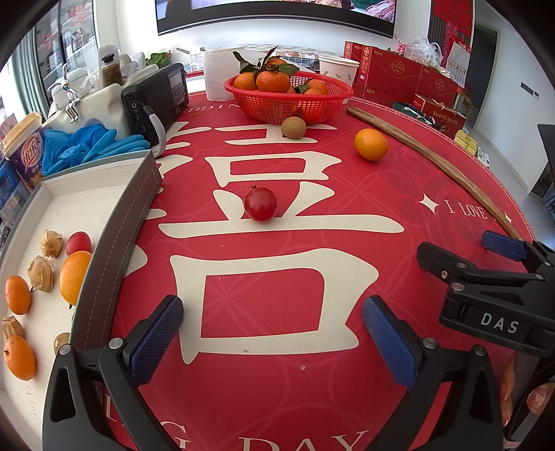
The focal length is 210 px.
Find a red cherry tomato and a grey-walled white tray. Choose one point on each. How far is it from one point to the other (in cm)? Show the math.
Red cherry tomato: at (260, 204), depth ≈ 13.5 cm
Grey-walled white tray: at (114, 243), depth ≈ 10.8 cm
Difference across the image ≈ 9.6 cm
Depth difference = 13.5 - 10.8 = 2.7 cm
Total distance = √(difference across the image² + depth difference²) = √(9.6² + 2.7²) = 10.0 cm
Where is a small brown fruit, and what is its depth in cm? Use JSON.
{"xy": [293, 127], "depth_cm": 20.4}
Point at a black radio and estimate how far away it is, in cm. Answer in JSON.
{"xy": [156, 101], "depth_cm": 19.5}
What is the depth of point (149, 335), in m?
0.072
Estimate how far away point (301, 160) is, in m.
0.193
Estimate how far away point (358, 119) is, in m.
0.267
